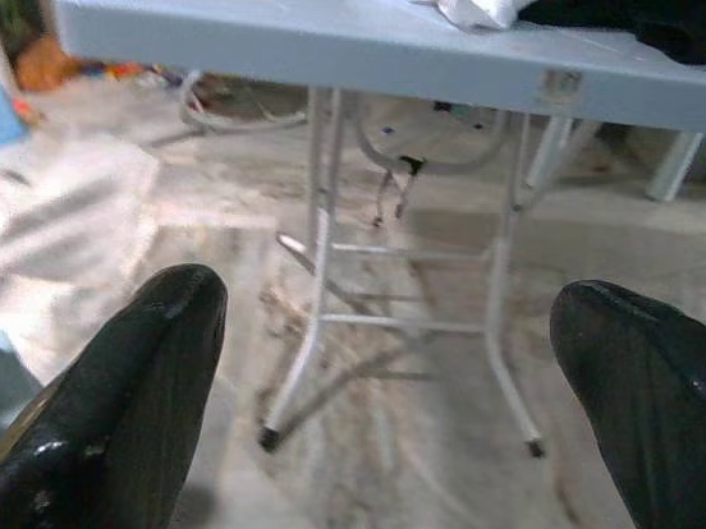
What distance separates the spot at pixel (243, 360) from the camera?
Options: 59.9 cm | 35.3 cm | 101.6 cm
101.6 cm
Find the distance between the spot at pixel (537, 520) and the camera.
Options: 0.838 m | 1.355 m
0.838 m
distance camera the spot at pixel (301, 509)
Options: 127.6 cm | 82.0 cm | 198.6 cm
82.0 cm
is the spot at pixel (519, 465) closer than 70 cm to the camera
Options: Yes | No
No
